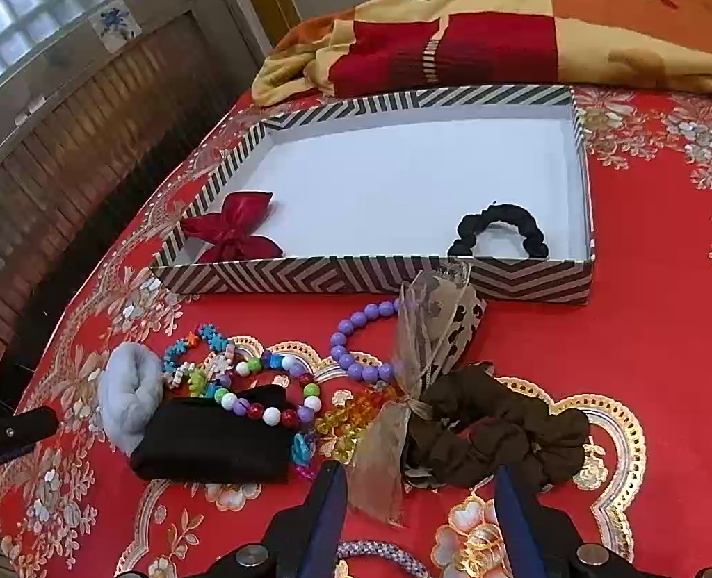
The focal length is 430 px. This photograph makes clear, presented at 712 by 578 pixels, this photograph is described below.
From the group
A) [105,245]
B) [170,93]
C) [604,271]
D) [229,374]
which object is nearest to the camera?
[604,271]

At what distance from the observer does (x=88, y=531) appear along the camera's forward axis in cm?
23.6

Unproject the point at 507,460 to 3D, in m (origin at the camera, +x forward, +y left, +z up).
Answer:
(0.162, -0.063, -0.071)

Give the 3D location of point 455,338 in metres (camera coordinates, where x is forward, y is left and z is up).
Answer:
(0.191, -0.045, -0.022)

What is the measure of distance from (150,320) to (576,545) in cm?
36.6

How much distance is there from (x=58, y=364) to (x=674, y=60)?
2.380ft

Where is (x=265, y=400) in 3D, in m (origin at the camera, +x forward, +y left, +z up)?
(0.228, 0.051, -0.060)

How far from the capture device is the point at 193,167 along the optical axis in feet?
1.796

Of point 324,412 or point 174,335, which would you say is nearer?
point 324,412

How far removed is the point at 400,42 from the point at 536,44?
0.167 meters

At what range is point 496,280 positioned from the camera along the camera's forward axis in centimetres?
22.5

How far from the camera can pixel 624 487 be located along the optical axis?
0.150m

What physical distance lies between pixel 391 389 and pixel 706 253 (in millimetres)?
223

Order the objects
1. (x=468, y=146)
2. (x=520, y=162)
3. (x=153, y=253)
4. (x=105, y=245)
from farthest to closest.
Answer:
1. (x=105, y=245)
2. (x=153, y=253)
3. (x=468, y=146)
4. (x=520, y=162)

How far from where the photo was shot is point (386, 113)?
1.341 ft

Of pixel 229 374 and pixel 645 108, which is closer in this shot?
pixel 229 374

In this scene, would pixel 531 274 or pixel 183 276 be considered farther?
pixel 183 276

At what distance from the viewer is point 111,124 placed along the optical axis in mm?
579

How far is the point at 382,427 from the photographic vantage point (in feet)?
0.602

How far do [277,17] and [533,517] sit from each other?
99.0 cm

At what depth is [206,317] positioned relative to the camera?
322 mm

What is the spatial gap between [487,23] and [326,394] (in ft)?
1.462

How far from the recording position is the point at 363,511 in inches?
7.32
